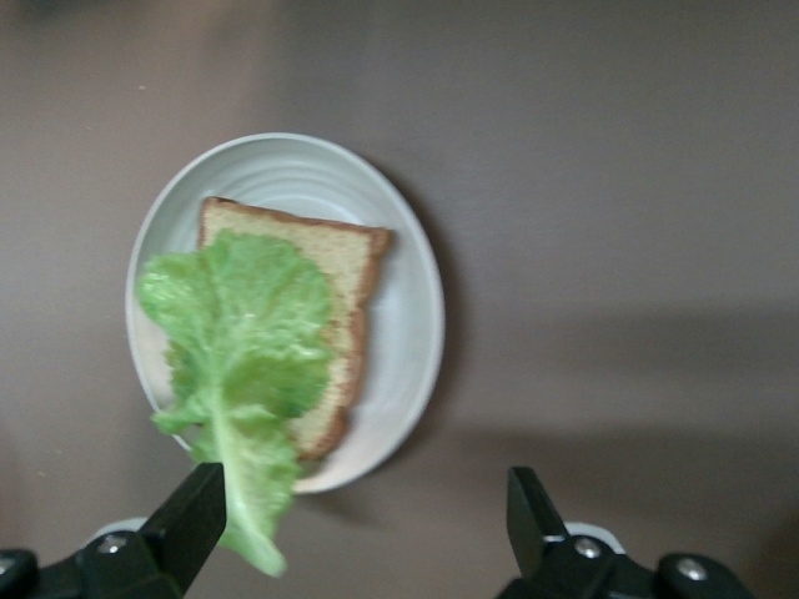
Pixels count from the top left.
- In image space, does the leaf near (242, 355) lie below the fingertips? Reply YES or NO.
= NO
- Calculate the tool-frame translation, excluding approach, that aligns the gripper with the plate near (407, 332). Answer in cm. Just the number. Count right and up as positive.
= +1.4, +3.2
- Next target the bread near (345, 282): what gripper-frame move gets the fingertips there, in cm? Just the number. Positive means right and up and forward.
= -1.8, +5.9, +9.4
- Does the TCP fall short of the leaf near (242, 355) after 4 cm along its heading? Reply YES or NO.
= YES
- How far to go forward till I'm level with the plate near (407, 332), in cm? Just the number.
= 9.8
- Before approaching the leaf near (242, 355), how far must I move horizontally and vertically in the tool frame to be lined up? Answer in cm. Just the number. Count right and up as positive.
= -6.7, +2.5
